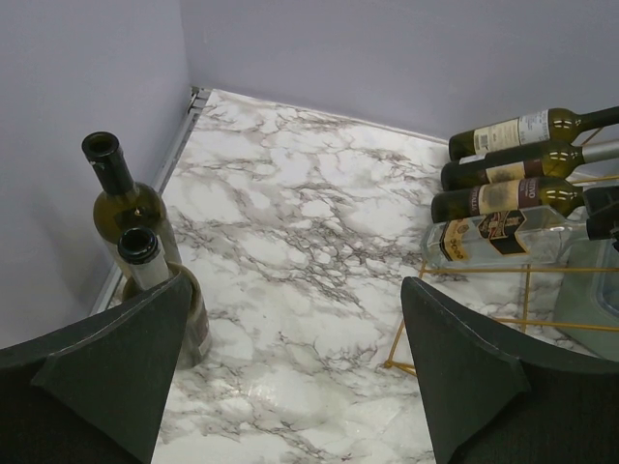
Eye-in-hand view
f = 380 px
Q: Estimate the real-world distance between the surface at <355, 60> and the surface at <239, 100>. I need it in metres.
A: 0.253 metres
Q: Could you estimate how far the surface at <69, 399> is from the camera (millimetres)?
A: 74 millimetres
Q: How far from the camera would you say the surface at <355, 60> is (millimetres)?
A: 719 millimetres
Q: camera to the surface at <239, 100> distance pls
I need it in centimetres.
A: 79.6 centimetres
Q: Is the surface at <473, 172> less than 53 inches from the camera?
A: yes
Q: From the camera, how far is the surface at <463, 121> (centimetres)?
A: 80.0 centimetres
